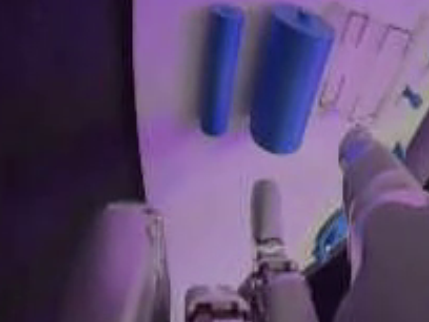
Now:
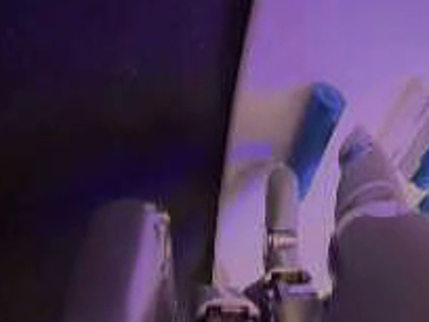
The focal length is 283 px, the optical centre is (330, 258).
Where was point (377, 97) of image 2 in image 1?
hidden
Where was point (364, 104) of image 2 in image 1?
hidden
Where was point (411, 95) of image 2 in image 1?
[331, 21]
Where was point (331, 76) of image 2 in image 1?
out of view
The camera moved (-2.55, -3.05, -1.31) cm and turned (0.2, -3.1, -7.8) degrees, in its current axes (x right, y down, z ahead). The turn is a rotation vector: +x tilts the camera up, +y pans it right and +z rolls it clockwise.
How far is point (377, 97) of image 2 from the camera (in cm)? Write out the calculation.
Same point in image 1: hidden, so can't triangulate
Depth ≈ 14.4 cm
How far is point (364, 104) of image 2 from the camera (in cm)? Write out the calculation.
Same point in image 1: hidden, so can't triangulate
Depth ≈ 14.2 cm
